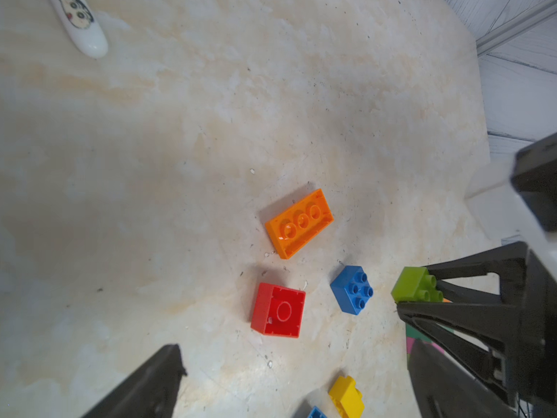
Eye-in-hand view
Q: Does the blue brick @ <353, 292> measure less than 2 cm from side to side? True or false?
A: false
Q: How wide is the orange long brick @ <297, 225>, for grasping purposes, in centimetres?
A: 3 cm
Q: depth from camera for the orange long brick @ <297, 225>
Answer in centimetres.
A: 20 cm
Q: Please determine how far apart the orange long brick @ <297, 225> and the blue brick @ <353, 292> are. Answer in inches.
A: 3 in
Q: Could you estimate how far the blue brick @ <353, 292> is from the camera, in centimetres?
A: 22 cm
